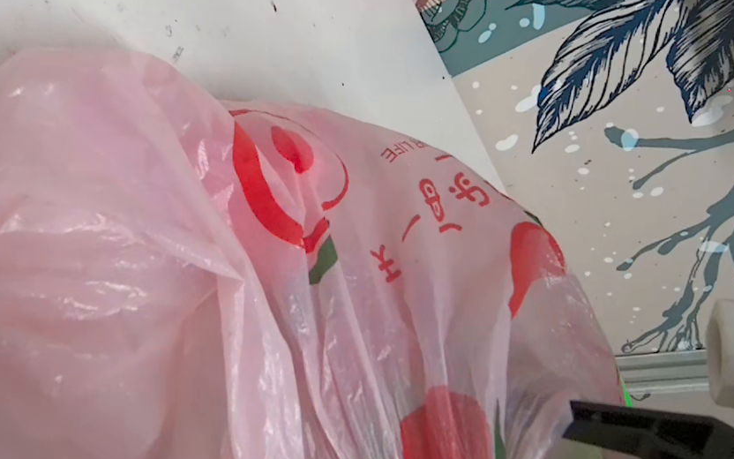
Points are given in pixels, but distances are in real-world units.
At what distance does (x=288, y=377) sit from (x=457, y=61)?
57.5 cm

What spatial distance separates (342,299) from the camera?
0.666ft

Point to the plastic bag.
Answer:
[116, 286]

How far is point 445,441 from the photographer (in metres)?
0.203

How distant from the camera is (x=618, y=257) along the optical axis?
2.912 ft

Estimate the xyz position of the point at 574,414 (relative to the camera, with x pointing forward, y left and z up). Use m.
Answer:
(0.214, -0.064, -0.054)

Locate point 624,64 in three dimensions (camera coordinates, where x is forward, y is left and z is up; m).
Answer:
(0.685, -0.268, 0.170)

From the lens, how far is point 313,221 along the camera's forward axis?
218mm

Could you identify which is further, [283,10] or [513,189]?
[513,189]

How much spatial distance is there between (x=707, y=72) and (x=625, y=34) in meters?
0.096

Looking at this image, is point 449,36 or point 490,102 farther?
point 490,102

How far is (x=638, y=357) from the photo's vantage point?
1021 mm

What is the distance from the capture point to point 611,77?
2.289 ft

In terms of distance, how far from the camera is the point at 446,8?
0.649 metres

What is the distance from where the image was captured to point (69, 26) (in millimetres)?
206

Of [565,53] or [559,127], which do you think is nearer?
[565,53]

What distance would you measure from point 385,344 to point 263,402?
0.059 meters
